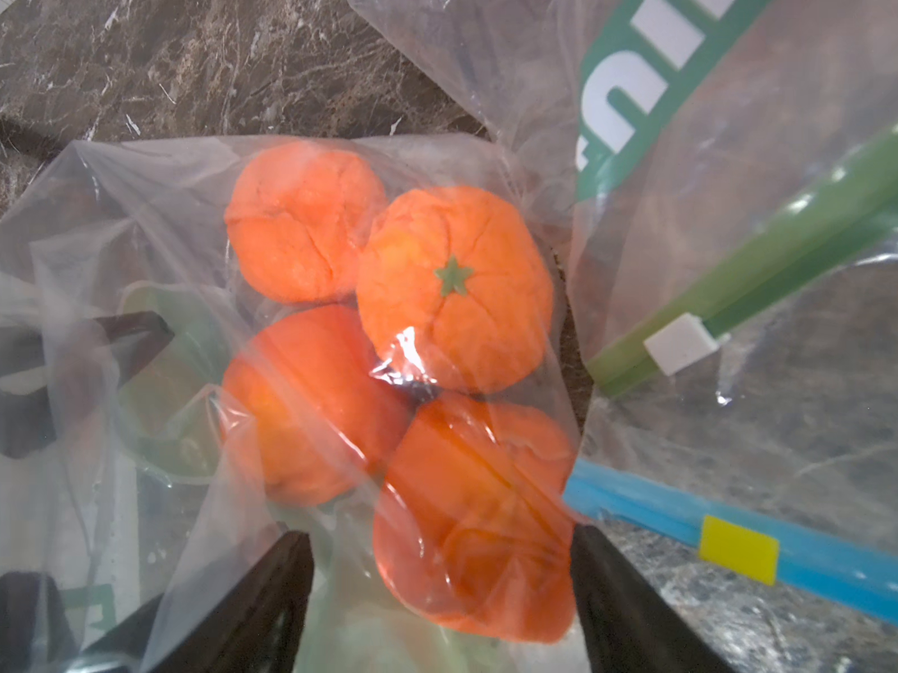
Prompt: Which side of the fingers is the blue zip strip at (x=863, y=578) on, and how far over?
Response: right by 86 millimeters

